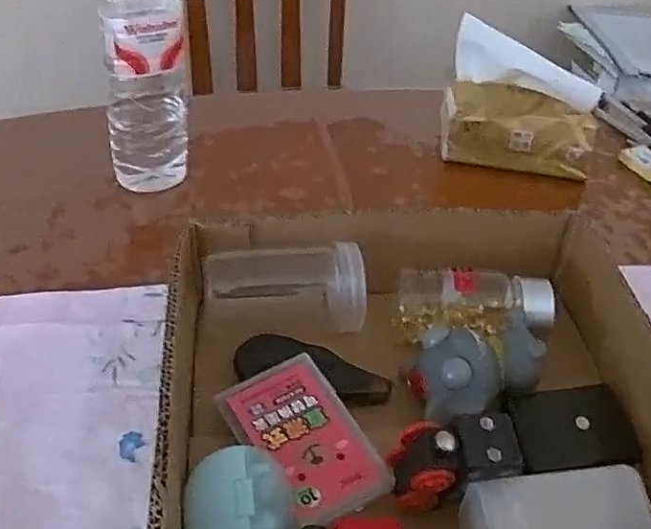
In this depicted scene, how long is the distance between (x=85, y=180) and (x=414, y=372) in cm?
34.4

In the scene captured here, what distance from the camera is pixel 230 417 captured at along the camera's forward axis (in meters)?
0.344

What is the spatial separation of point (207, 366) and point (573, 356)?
0.220 metres

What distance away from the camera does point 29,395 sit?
38.6 cm

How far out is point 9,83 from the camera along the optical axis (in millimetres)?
1270

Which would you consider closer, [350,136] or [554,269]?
[554,269]

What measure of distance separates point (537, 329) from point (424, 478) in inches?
5.42

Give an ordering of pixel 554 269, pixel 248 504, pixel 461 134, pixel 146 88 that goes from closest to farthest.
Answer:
1. pixel 248 504
2. pixel 554 269
3. pixel 146 88
4. pixel 461 134

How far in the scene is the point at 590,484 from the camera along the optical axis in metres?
0.293

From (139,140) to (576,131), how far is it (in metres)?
0.358

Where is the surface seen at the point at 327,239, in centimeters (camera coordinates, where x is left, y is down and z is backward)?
(-0.1, -1.5, -42.2)

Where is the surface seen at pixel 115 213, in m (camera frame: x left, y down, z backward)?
(0.162, -0.043, -0.540)

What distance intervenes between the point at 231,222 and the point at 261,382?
0.104 m

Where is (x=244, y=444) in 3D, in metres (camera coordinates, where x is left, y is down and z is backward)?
(0.039, 0.087, -0.337)

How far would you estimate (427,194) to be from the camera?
577 millimetres

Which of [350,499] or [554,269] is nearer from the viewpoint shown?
[350,499]

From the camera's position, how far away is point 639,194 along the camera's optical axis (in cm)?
60.6

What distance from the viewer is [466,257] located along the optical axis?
444mm

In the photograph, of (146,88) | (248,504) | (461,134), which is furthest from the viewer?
(461,134)

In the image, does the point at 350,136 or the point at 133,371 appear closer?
the point at 133,371

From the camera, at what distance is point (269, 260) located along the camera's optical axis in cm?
40.0

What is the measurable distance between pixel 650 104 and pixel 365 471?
60.8 centimetres

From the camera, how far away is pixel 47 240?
20.12 inches
